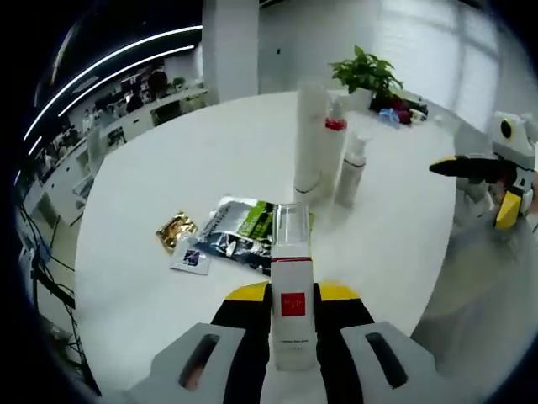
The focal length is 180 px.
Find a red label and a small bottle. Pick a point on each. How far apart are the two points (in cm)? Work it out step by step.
Red label: at (294, 305), depth ~ 9.8 cm
Small bottle: at (354, 163), depth ~ 22.7 cm
Gap in the image plane ~ 14.9 cm
Depth gap = 22.7 - 9.8 = 12.9 cm
Straight-line distance = sqrt(gap in the image plane**2 + depth gap**2) = sqrt(14.9**2 + 12.9**2) = 19.7 cm
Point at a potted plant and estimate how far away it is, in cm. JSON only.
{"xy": [366, 75], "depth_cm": 62.0}
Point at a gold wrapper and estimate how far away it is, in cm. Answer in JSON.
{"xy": [180, 225], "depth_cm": 25.3}
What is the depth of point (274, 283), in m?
0.106
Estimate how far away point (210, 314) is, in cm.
16.5
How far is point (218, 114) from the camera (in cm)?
67.2
